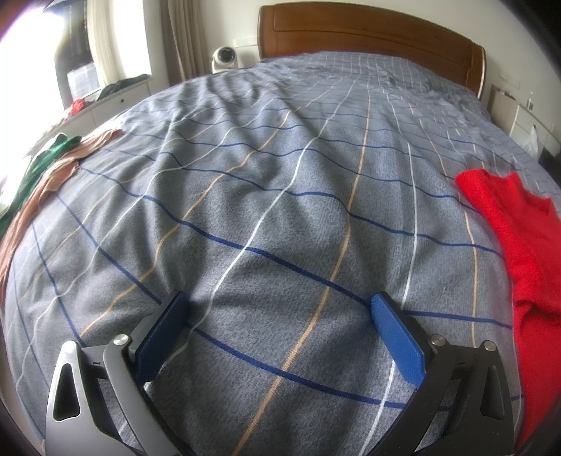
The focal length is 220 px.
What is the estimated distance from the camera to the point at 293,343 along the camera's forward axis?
75mm

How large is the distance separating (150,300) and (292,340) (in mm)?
70

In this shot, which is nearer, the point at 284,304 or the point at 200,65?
the point at 284,304

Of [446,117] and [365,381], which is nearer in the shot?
[365,381]

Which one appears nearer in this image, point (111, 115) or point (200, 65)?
point (111, 115)

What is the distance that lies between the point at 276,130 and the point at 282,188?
107 millimetres

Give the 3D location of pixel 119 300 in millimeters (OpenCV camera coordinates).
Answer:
(-83, 36, 87)

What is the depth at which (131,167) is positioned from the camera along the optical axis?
0.177m

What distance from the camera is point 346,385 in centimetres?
6.4

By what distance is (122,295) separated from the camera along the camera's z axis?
89 millimetres

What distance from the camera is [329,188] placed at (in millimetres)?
140

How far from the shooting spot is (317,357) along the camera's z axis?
0.233 ft

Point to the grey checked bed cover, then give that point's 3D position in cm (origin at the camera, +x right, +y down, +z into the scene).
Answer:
(281, 196), at (0.1, -2.2, 13.7)

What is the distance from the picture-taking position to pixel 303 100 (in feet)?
1.062

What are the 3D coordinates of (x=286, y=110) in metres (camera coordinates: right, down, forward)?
(0.010, -0.158, 0.249)

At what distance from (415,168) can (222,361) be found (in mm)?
204

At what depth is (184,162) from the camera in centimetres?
17.7

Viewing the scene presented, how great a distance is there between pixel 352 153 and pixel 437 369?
182mm
